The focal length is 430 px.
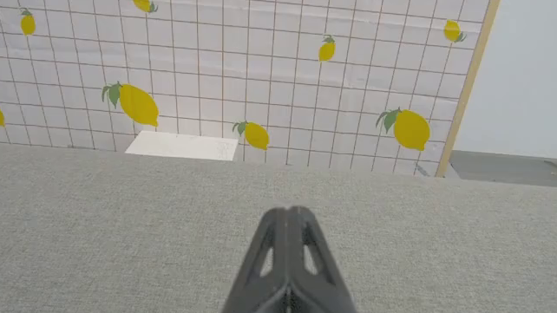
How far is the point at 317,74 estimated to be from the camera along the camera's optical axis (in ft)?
2.97

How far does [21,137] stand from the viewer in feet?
3.22

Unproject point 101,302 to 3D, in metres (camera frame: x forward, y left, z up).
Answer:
(0.258, 0.111, -0.091)

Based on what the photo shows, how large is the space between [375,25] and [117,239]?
697 mm

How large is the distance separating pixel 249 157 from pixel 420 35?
0.43 metres

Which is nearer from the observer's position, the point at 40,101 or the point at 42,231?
the point at 42,231

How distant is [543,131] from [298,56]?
0.73m

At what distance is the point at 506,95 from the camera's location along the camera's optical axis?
1111 millimetres

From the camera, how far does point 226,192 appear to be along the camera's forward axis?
0.39 meters

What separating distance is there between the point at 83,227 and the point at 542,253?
36.0 cm

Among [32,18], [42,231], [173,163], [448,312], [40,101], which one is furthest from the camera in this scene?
[40,101]

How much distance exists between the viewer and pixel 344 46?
87.5cm

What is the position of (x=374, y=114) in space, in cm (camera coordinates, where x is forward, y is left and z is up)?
(93.7, -20.5, 9.2)

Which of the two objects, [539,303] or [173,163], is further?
[173,163]

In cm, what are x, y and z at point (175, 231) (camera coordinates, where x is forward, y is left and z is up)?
(32.7, 8.0, -5.8)

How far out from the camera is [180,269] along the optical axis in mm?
288

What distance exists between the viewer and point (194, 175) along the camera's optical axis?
0.41 m

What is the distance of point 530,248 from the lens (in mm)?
338

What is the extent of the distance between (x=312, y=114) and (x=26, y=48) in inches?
24.31

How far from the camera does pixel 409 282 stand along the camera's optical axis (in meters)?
0.29

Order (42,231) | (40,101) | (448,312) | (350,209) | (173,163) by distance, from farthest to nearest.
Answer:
(40,101), (173,163), (350,209), (42,231), (448,312)

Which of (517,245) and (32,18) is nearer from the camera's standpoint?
(517,245)

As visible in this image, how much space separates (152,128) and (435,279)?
0.80 meters
